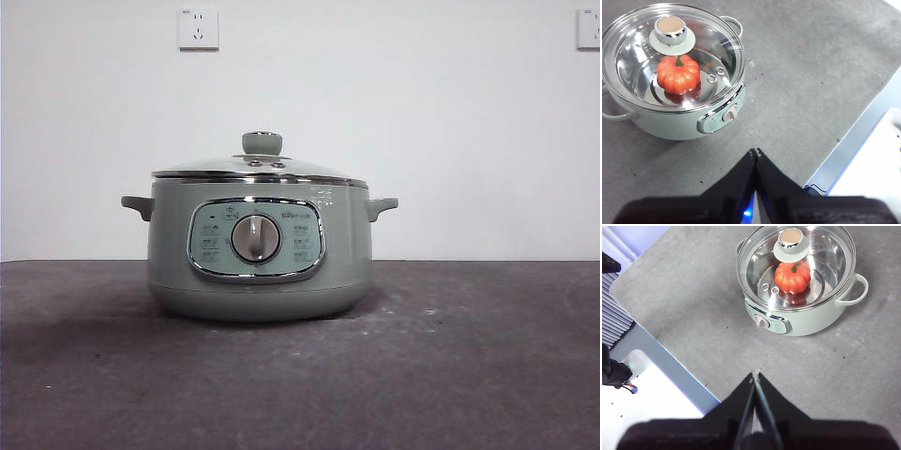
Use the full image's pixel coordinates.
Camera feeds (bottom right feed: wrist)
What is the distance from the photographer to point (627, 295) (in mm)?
706

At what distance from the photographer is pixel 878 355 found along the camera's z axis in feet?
1.49

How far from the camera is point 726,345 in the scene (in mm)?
551

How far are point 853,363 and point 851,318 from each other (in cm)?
11.0

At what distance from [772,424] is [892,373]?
45.3cm

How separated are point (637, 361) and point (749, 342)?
32.4 centimetres

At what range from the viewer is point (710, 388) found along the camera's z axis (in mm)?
514

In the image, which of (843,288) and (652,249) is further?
(652,249)

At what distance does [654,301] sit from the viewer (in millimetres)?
666

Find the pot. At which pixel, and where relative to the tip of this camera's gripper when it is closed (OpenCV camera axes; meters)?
(808, 321), offset (0.107, -0.058, 0.289)

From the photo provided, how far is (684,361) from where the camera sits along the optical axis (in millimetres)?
558

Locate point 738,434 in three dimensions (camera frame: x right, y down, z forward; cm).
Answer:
(-0.6, 3.4, 7.4)

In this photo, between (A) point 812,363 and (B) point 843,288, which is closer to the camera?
(B) point 843,288

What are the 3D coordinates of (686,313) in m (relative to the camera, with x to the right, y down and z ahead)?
(-0.201, -0.069, 0.620)

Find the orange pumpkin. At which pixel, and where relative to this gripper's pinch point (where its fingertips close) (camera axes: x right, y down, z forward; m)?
(792, 276), offset (0.082, -0.159, 0.326)

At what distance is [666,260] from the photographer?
73.0 centimetres

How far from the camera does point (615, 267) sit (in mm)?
365

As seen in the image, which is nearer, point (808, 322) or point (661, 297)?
point (808, 322)

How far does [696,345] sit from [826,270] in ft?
1.25
